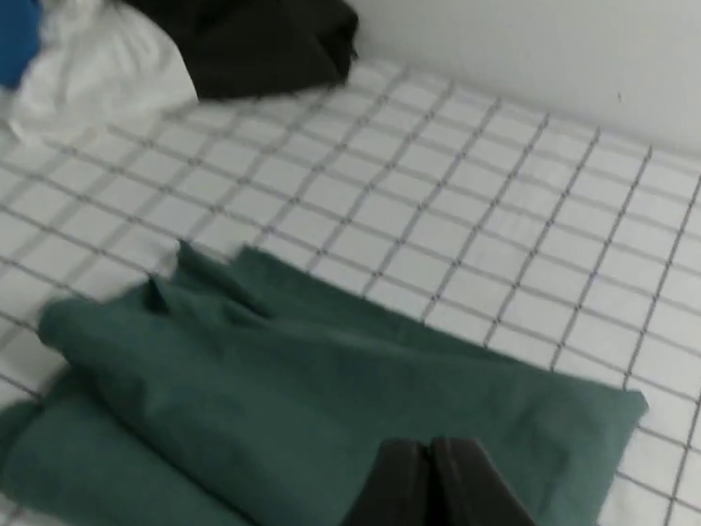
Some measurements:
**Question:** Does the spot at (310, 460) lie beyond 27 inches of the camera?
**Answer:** No

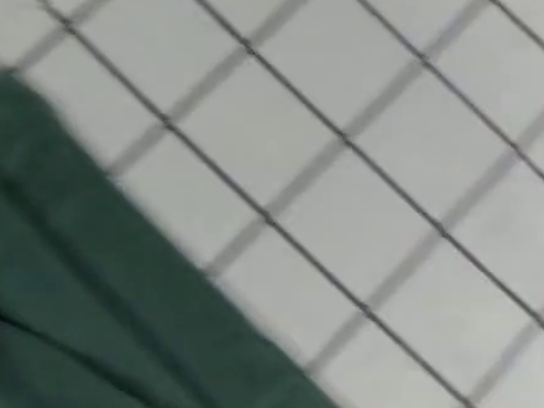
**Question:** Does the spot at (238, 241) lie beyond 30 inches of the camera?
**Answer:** No

